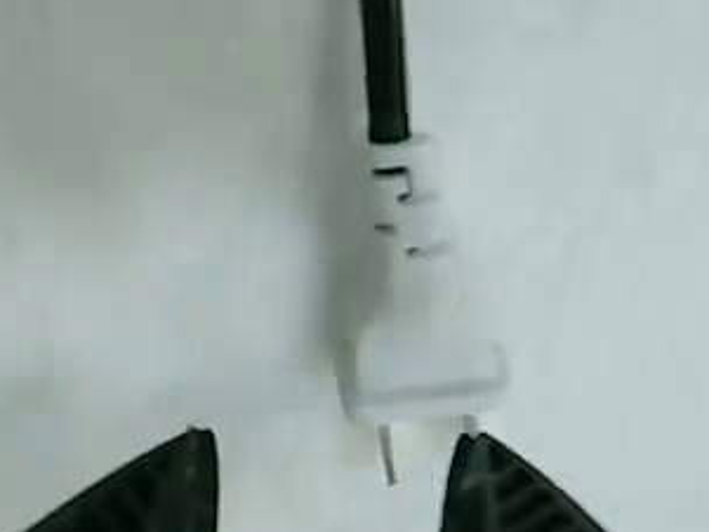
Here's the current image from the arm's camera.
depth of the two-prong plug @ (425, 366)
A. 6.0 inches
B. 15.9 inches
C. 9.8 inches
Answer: A
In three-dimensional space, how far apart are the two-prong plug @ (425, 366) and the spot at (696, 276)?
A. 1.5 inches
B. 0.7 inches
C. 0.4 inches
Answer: A
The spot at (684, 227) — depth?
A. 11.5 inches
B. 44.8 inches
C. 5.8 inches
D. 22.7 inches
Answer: C
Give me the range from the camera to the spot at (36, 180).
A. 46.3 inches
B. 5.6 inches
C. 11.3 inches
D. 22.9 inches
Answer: B
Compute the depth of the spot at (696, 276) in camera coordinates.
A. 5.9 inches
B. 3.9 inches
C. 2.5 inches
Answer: A
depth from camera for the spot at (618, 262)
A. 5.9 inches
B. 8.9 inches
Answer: A
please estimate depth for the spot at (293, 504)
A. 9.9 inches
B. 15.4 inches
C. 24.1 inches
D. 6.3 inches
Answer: D
